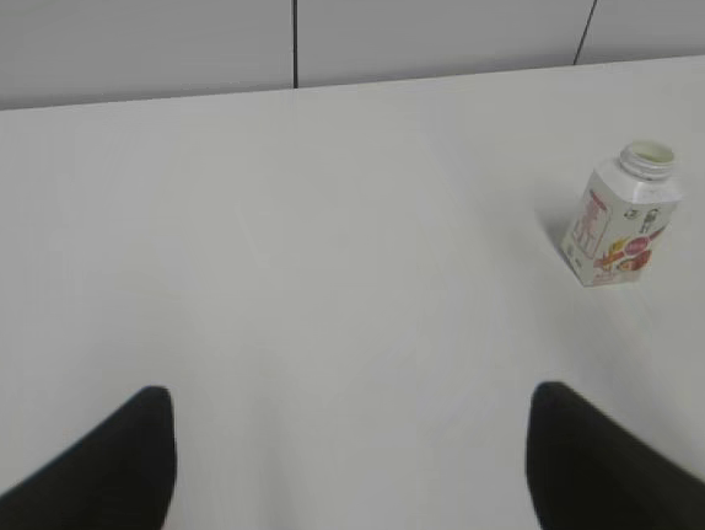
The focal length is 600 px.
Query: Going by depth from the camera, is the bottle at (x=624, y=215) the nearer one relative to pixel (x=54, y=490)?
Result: No
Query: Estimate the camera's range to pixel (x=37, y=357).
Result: 44.8 centimetres
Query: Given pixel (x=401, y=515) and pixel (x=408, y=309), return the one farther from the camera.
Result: Pixel (x=408, y=309)
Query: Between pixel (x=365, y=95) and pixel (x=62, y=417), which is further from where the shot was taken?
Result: Pixel (x=365, y=95)
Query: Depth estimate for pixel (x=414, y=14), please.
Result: 71.3 centimetres
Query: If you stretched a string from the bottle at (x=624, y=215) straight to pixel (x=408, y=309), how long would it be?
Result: 17.8 centimetres
